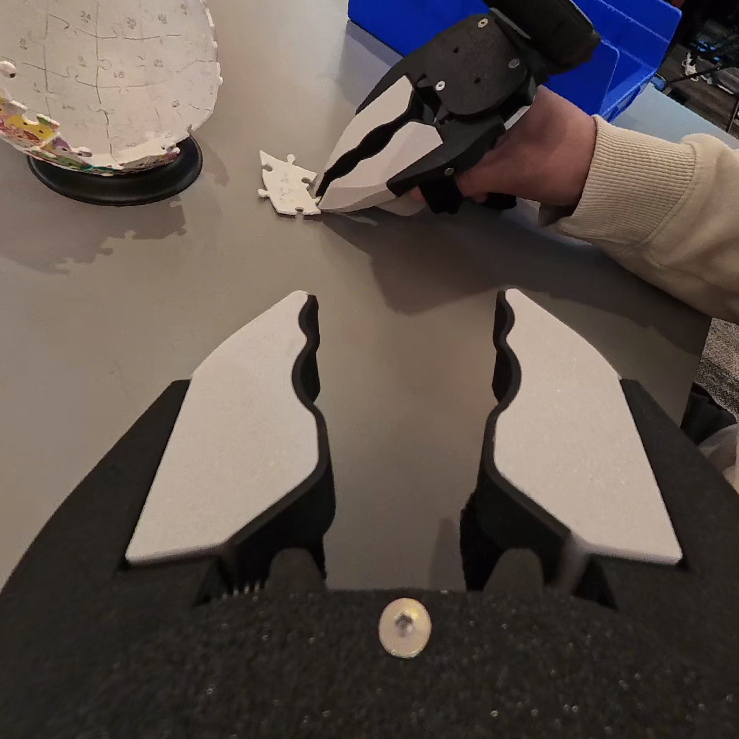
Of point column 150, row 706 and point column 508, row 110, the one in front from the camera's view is point column 150, row 706.
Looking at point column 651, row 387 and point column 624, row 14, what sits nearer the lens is point column 651, row 387.
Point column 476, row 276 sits twenty-nine centimetres from the camera.
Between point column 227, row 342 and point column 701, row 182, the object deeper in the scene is point column 701, row 182.
